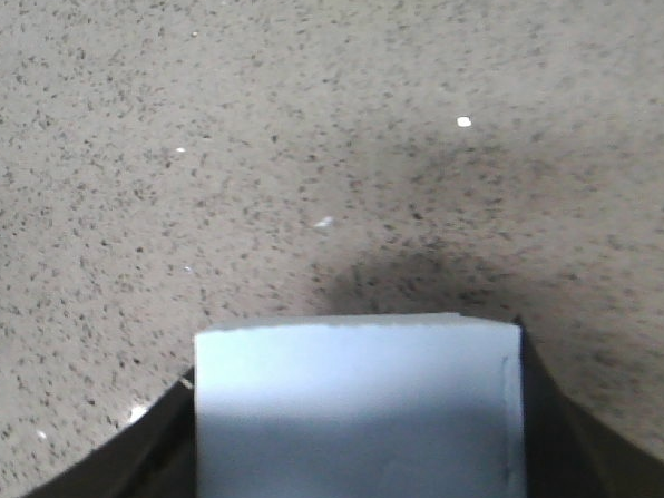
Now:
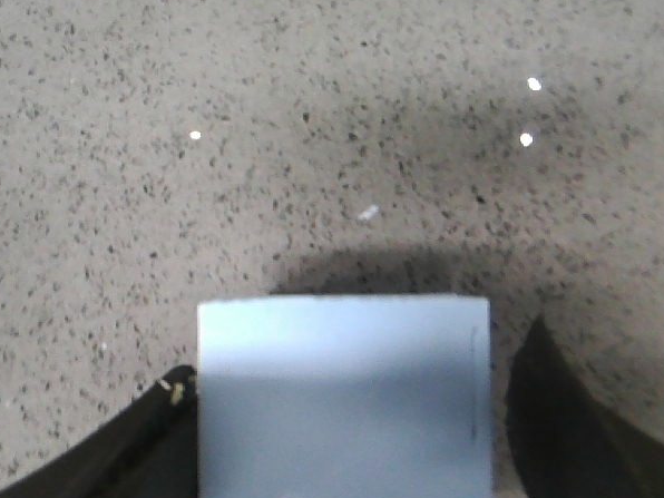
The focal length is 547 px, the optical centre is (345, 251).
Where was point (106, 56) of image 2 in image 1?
[110, 79]
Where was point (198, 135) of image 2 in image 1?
[183, 149]
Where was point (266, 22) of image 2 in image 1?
[245, 58]
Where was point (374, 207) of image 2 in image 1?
[328, 218]
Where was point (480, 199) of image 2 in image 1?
[417, 216]
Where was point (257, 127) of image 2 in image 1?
[233, 145]
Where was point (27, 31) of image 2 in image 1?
[44, 54]
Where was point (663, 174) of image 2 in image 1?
[568, 202]
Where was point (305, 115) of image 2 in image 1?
[274, 137]
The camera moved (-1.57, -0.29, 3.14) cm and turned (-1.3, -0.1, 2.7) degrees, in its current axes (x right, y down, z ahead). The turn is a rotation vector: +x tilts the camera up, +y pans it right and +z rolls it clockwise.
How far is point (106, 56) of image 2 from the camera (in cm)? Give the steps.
Same point in image 1: (110, 79)
Lens distortion: small
Corrected for the turn = (110, 79) rotated by (1.3, 0.1, -2.7) degrees = (101, 77)
Parallax in y = 77 - 56 = 21 px
Pixels from centre = 77 - 251 = -174 px
Depth = (focal length × move down - pixels from centre × move ahead) / parallax = (547 × (-0.29) - (-174) × 3.14) / 21 = (-158.63 - (-546.36)) / 21 = 387.73 / 21 = 18.5 cm
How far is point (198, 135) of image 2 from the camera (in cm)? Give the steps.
Same point in image 1: (183, 149)
Lens distortion: small
Corrected for the turn = (183, 149) rotated by (1.3, 0.1, -2.7) degrees = (178, 144)
Parallax in x = 178 - 198 = -20 px
Pixels from centre = 178 - 345 = -167 px
Depth = (focal length × move right - pixels from centre × move ahead) / parallax = (547 × (-1.57) - (-167) × 3.14) / (-20) = (-858.79 - (-524.38)) / (-20) = -334.41 / (-20) = 16.7 cm
